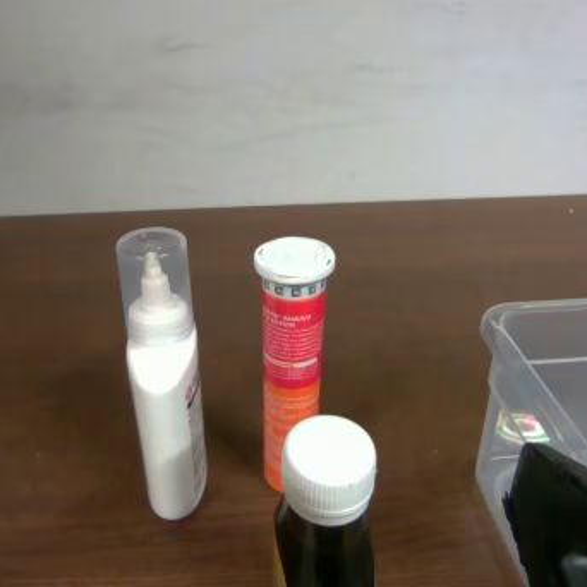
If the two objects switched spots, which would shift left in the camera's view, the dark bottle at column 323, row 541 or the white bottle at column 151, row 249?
the dark bottle
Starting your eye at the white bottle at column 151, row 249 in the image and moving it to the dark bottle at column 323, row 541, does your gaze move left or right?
right
